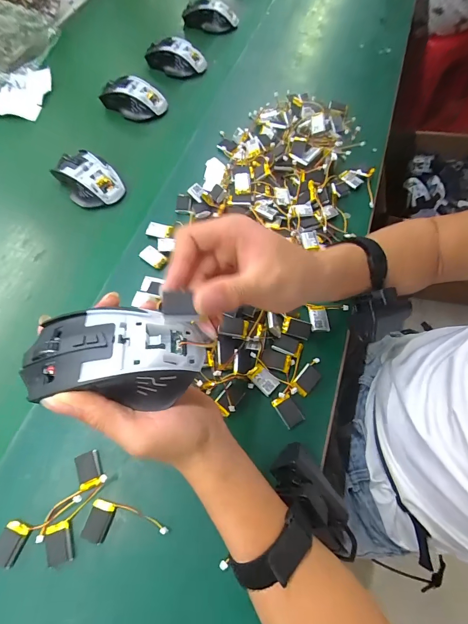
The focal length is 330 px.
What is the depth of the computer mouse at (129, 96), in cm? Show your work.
Endpoints: (106, 83), (165, 114)
True span ≈ 11.3 cm
Span in the image = √((165 - 106)² + (114 - 83)²) = 67 px
Depth = focal length · true span / span in the image = 330 · 11.3 / 67 = 55.7 cm
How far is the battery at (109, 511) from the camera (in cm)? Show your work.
Endpoints: (89, 512), (169, 532)
True span ≈ 7.3 cm
Span in the image = √((169 - 89)² + (532 - 512)²) = 82 px
Depth = focal length · true span / span in the image = 330 · 7.3 / 82 = 29.4 cm
